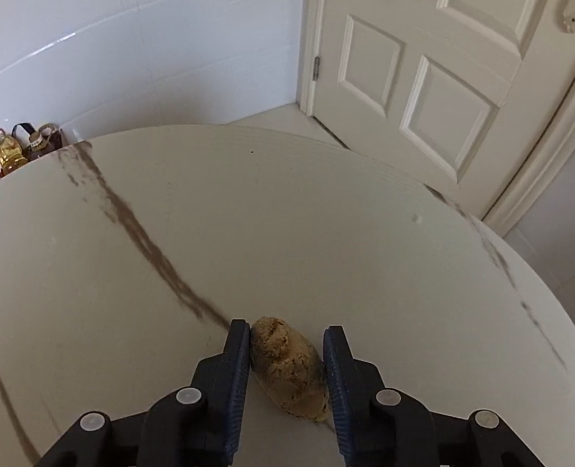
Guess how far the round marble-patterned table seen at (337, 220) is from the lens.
18.1 cm
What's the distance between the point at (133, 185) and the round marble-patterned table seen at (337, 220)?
12.3 cm
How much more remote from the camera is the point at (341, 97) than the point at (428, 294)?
103.0 cm
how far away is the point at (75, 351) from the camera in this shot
14.5 cm
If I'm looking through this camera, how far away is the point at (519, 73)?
56.1 cm
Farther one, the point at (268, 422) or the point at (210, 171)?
the point at (210, 171)
